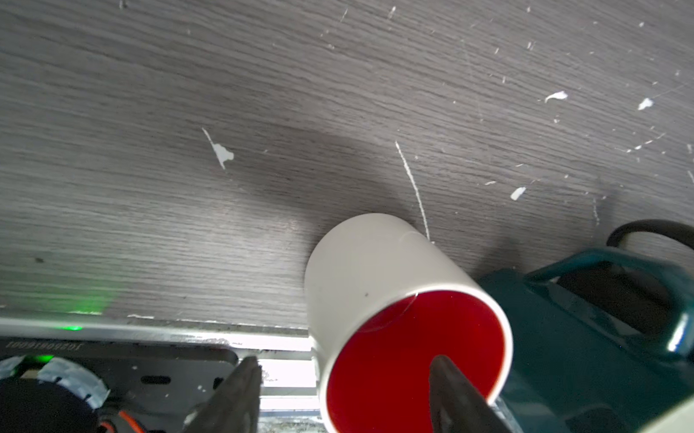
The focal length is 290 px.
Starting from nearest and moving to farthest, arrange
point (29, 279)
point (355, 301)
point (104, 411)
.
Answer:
point (355, 301) → point (29, 279) → point (104, 411)

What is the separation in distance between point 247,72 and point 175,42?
0.099 ft

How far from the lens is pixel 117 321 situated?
0.509 ft

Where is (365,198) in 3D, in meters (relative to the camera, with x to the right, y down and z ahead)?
(0.011, -0.010, 0.166)

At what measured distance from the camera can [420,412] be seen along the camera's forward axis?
0.137 metres

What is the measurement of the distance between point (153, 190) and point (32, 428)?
13.5cm

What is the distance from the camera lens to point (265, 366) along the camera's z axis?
0.625ft

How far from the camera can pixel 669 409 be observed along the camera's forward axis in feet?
0.371

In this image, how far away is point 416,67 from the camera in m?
0.149

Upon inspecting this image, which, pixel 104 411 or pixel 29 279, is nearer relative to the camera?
pixel 29 279

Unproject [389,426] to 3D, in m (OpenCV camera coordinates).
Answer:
(0.019, 0.091, 0.133)

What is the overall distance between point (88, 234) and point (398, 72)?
0.172 meters

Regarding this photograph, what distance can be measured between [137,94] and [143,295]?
9.8 centimetres

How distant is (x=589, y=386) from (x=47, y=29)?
0.270m

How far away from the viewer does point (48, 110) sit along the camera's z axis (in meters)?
0.116

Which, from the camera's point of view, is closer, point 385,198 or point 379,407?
point 379,407

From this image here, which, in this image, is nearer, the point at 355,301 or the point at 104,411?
the point at 355,301

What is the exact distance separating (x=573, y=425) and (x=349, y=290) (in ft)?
0.382

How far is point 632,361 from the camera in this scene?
13.1 cm

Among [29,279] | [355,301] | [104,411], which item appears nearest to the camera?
[355,301]

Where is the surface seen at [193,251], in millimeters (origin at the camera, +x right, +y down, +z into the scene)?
(-83, 18, 152)

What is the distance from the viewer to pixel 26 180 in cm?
12.2

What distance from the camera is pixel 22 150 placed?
4.63 inches
